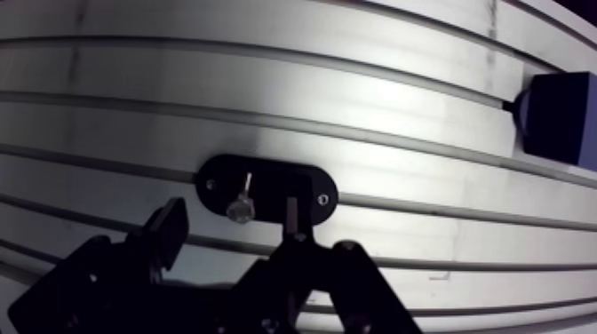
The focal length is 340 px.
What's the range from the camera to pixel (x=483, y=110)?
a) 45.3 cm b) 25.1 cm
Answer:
b
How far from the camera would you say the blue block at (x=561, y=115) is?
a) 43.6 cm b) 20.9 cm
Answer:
b
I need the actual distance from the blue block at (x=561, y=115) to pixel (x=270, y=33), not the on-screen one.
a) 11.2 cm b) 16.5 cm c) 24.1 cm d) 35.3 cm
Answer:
c
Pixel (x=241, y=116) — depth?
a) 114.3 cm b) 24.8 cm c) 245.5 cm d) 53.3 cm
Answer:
b
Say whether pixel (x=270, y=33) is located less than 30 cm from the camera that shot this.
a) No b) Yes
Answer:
b
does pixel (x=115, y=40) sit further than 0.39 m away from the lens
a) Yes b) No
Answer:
b
